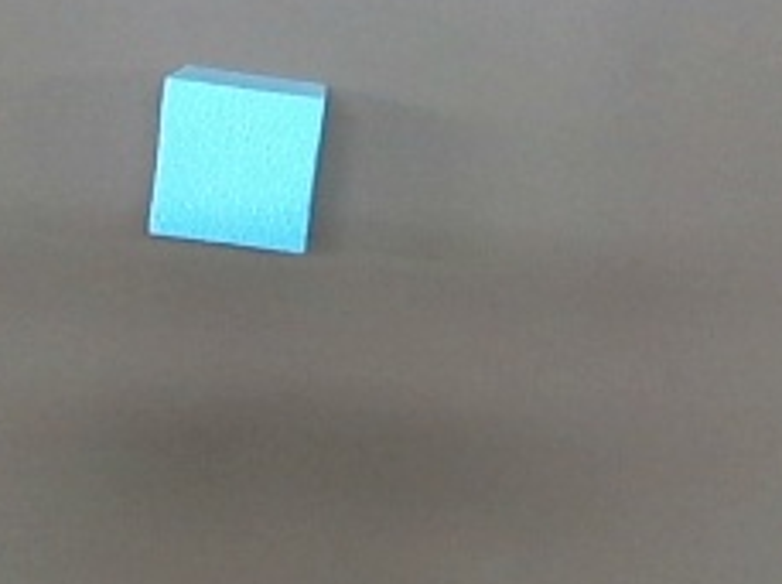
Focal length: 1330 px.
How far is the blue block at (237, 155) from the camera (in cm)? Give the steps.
Actual span ≈ 6.5 cm
Edges: (226, 244), (247, 75)
Span in the image = √((247 − 226)² + (244 − 75)²) = 170 px
Distance = focal length × actual span ÷ span in the image = 1330 × 6.5 ÷ 170 = 50.9 cm
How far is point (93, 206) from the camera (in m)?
0.562
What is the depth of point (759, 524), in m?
0.593
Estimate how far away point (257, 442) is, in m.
0.581
